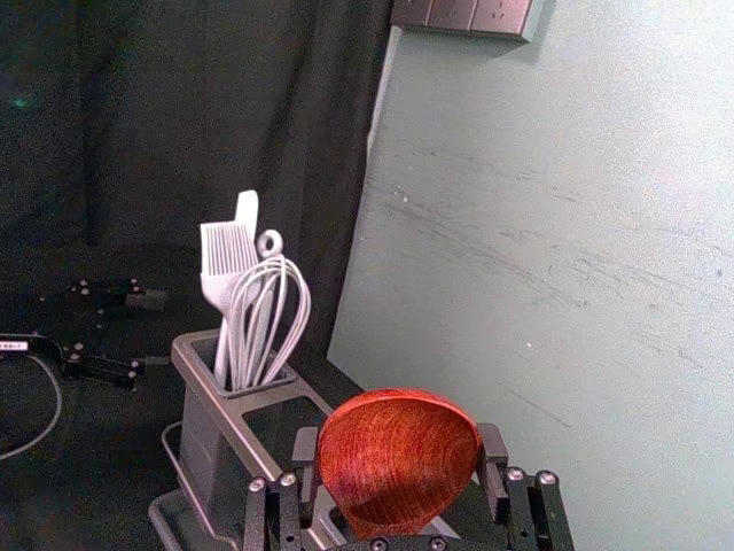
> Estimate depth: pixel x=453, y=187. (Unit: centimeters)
80.9 centimetres.
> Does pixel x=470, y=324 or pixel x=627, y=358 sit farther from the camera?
Pixel x=470, y=324.
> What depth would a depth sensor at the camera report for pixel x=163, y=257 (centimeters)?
80.2 centimetres.
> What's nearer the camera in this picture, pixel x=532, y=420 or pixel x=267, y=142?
Pixel x=532, y=420.
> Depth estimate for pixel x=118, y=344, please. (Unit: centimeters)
56.6 centimetres.
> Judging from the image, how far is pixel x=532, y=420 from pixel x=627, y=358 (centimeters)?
19.1 centimetres.
